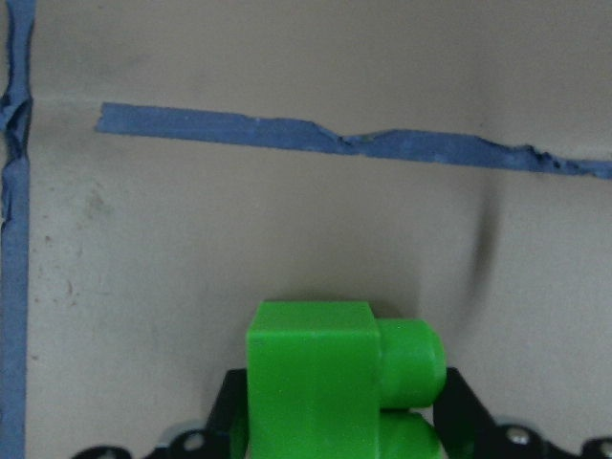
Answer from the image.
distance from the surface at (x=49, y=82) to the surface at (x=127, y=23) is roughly three centimetres
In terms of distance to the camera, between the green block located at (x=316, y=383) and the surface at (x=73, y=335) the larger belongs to the surface at (x=73, y=335).
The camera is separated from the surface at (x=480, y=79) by fifteen centimetres.
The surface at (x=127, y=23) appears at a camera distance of fifteen centimetres.
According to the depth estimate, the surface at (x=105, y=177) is fifteen centimetres from the camera.
